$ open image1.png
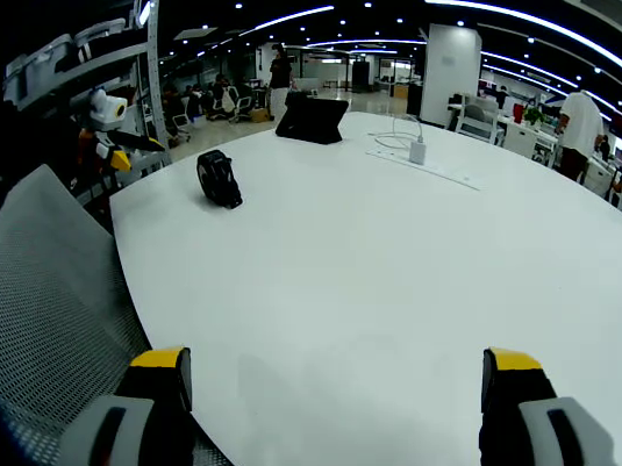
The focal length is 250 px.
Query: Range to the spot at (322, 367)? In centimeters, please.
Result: Seen from the camera, the spot at (322, 367) lies at a depth of 18.5 cm.
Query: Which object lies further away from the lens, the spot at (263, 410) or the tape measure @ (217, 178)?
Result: Of the spot at (263, 410) and the tape measure @ (217, 178), the one farther from the camera is the tape measure @ (217, 178).
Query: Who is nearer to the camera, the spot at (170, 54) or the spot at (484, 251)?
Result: Between the spot at (170, 54) and the spot at (484, 251), the one that comes first in depth is the spot at (484, 251).
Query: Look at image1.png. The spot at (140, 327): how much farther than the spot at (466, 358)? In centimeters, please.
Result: Subtracting the depth of the spot at (466, 358) from that of the spot at (140, 327) gives 4.7 cm.
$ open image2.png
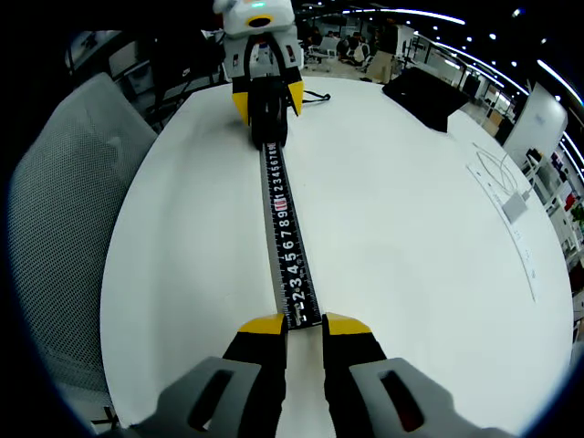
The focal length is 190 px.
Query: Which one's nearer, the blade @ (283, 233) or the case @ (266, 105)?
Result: Between the case @ (266, 105) and the blade @ (283, 233), the nearer to the camera turns out to be the blade.
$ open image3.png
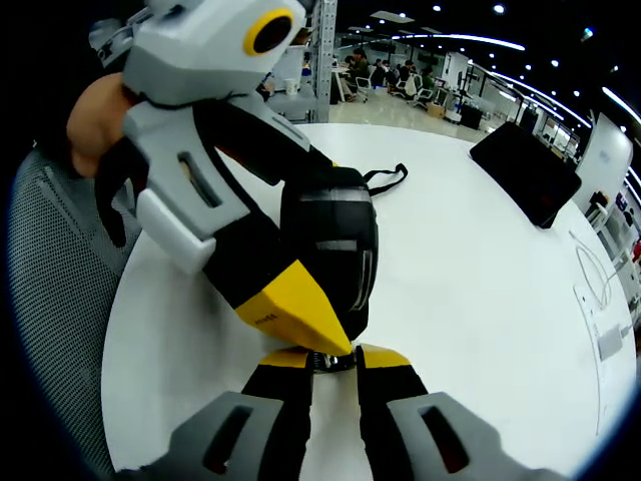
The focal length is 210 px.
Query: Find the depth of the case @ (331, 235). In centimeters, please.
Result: Along the camera's viewing axis, the case @ (331, 235) is 8.3 cm out.
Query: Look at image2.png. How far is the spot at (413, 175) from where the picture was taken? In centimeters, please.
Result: The range from the camera to the spot at (413, 175) is 22.4 cm.
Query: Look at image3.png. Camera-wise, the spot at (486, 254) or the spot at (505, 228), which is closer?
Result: The spot at (486, 254) and the spot at (505, 228) differ in depth, and the closer of them is the spot at (486, 254).
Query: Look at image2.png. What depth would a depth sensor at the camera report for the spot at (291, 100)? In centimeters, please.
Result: The z-distance from the camera to the spot at (291, 100) is 21.2 cm.
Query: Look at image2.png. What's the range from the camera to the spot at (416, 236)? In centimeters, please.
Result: Relative to the camera, the spot at (416, 236) sits at a depth of 17.2 cm.
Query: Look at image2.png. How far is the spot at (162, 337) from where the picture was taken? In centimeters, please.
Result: The camera sees the spot at (162, 337) at a depth of 10.8 cm.
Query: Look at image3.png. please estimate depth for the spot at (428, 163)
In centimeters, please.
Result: The distance between the lens and the spot at (428, 163) is 29.8 cm.
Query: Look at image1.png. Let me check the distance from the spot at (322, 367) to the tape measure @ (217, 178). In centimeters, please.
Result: Going straight from the spot at (322, 367) to the tape measure @ (217, 178) covers 32.4 cm.
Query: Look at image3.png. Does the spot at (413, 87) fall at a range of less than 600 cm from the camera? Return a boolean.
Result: True
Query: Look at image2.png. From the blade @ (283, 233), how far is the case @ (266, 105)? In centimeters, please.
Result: The distance separating the blade @ (283, 233) and the case @ (266, 105) is roughly 14.6 cm.
